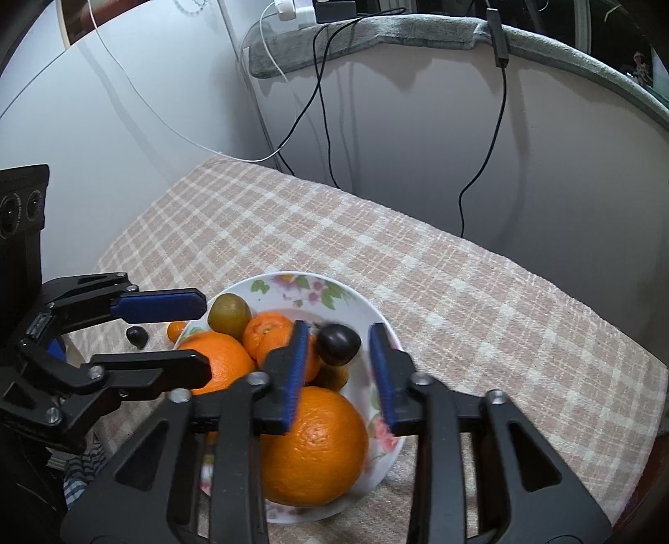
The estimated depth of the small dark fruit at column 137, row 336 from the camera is 204 millimetres.
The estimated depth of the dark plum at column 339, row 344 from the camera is 120 millimetres.
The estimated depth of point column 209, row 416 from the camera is 62 millimetres.
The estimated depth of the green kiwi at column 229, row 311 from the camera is 166 millimetres.
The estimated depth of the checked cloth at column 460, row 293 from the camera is 192 millimetres.
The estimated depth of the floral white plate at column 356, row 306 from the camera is 170 millimetres.
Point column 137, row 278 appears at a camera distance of 280 millimetres.
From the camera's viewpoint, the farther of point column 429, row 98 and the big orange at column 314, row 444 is point column 429, row 98.
